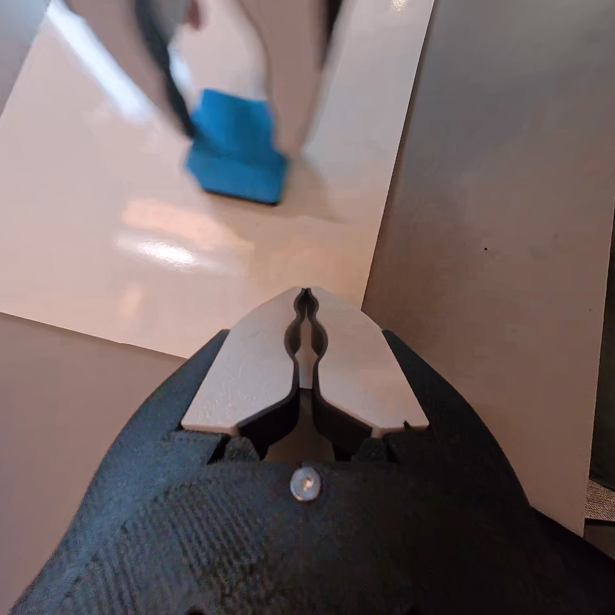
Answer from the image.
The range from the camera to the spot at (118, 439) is 61 millimeters.
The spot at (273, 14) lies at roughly 77 millimeters from the camera.
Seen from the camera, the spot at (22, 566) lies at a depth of 127 millimeters.
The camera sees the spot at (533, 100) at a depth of 168 millimeters.
